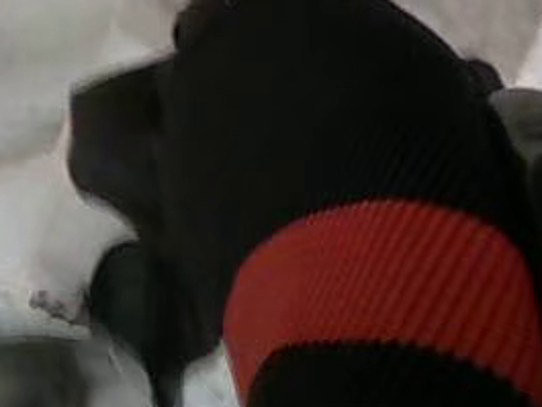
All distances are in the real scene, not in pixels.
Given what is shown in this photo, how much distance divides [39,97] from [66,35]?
0.051 m

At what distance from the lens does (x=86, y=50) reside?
63.7cm

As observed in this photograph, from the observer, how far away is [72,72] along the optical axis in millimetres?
637

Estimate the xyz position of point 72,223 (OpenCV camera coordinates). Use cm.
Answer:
(-14.7, 1.4, 64.7)

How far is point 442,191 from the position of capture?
0.243ft

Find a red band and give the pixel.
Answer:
(379, 301)

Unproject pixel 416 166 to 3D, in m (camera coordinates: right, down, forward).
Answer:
(0.014, -0.003, 0.077)

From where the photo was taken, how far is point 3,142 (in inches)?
25.23

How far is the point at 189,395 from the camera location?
662 millimetres

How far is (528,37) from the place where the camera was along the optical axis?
645 mm

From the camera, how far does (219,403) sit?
2.169 feet

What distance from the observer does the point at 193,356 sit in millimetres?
626
